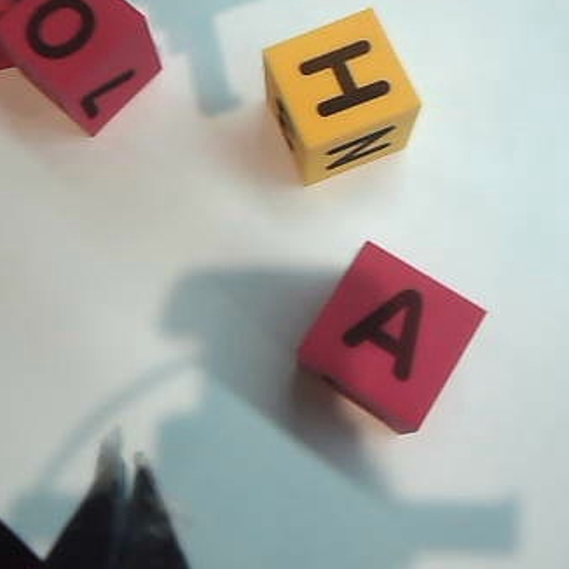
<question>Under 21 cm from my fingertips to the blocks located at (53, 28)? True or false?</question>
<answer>False.</answer>
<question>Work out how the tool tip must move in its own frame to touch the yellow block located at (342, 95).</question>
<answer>Right: 6.2 cm, then down: 6.0 cm, then forward: 23.3 cm.</answer>
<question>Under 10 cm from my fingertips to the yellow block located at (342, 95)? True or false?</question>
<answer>False.</answer>
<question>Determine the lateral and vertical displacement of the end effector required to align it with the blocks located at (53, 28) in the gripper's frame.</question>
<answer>Left: 6.2 cm, then down: 4.6 cm.</answer>
